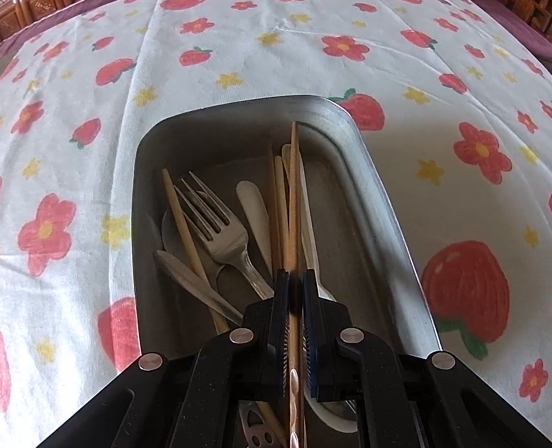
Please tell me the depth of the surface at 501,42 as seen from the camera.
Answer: around 13.1 inches
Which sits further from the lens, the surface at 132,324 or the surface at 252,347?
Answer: the surface at 132,324
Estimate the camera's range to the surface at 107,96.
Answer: around 9.6 inches
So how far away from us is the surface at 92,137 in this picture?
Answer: around 8.7 inches
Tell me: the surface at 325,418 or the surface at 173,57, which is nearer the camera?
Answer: the surface at 325,418
